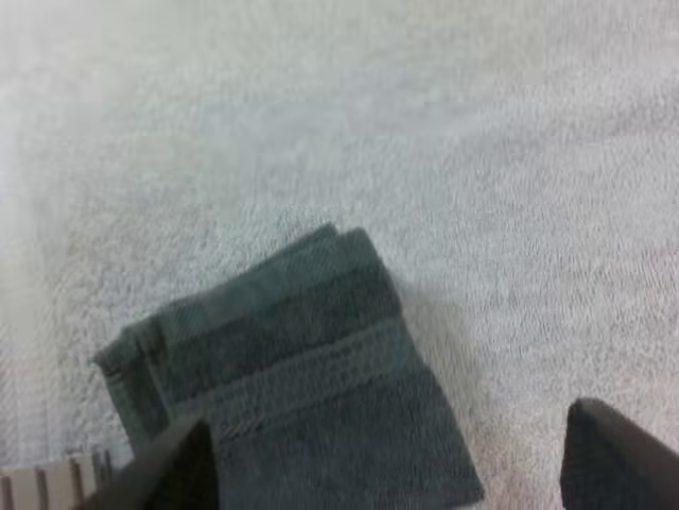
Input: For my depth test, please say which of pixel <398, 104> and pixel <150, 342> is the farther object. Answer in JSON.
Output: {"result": "pixel <398, 104>"}
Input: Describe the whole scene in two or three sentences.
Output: A folded dark grey-green cloth with a ribbed band lies on a pale, fuzzy fabric surface. Dark, blurry gripper fingers reach in from the bottom edge, and part of a light and dark striped item shows in the lower left corner.
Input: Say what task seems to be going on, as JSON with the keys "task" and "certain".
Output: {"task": "handling or folding a cloth", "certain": false}
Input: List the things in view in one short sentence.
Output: There is a folded dark grey-green cloth, a pale textured fabric surface, part of a striped item and two dark gripper fingers.
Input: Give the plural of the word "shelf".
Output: Shelves
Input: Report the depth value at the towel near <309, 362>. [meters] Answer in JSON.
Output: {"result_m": 0.300}
